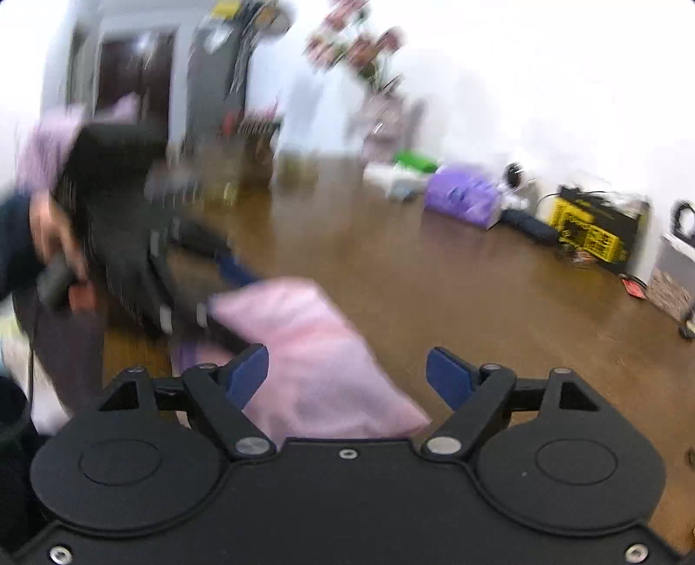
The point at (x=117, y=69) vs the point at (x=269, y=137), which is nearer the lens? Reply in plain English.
The point at (x=269, y=137) is closer.
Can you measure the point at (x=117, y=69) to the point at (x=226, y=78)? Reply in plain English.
approx 2.17m
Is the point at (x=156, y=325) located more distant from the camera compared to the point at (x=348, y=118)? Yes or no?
no
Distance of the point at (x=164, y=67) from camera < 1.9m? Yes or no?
no
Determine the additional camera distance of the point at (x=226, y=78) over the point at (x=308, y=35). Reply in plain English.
Roughly 1.17m farther from the camera.
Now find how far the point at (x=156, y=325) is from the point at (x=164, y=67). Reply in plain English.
4.87m
